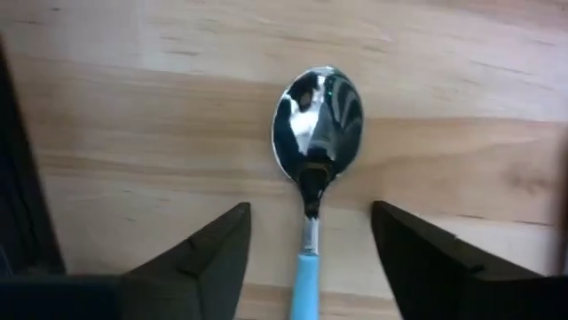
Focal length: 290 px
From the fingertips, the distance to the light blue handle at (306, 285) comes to 3 centimetres.
